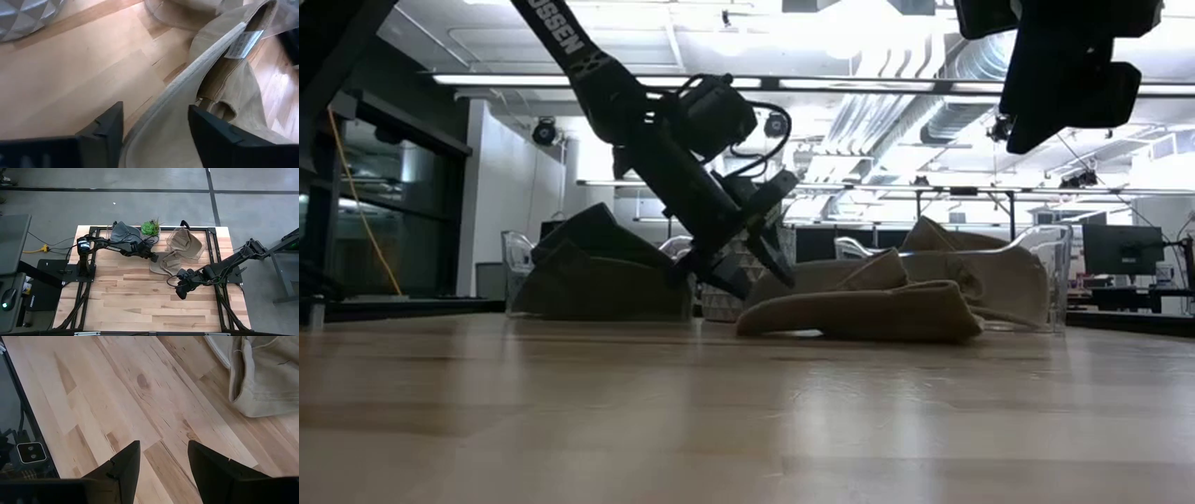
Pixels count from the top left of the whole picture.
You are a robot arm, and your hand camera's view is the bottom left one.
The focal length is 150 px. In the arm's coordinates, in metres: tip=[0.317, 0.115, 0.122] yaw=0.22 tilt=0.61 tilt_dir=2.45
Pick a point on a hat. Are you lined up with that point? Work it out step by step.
Hat: at (261, 378)
Going straight down, the gripper lands at: (191, 441)
Error right in the picture ≈ 0.091 m
Error up in the picture ≈ 0.083 m
Picture right, in the arm's axes = (cos(yaw), sin(yaw)) = (cos(0.22), sin(0.22)) = (0.976, 0.218)
Picture up, in the arm's axes = (-sin(yaw), cos(yaw)) = (-0.218, 0.976)
Move = error right × picture right + error up × picture up = 0.091 × (0.976, 0.218) + 0.083 × (-0.218, 0.976) = (0.071, 0.101) m
New position = tip + move = (0.317, 0.115) + (0.071, 0.101) = (0.388, 0.216) m
Length of the move = √(0.071² + 0.101²) = 0.123 m
Lined up (within 0.02 m)? 0.123 ≥ 0.02, so no
